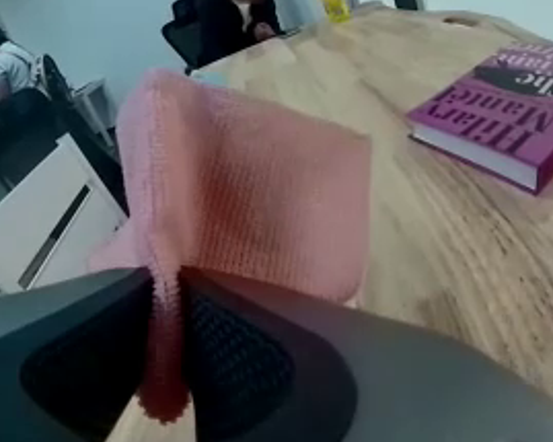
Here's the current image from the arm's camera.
Does point column 410, row 264 lie farther from the camera than point column 163, row 364? Answer yes or no. yes
Tell me how far it is between point column 426, row 321 and point column 9, row 303. 23.2 centimetres
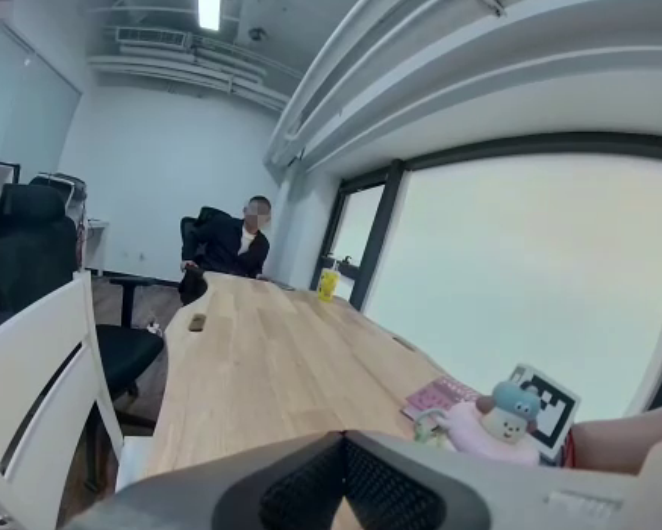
Does the bottle at column 327, row 285 lie farther from the camera than point column 327, row 261? Answer yes or no. no
Tell me how far it is between point column 318, row 265 and point column 141, row 205. 248.9 centimetres
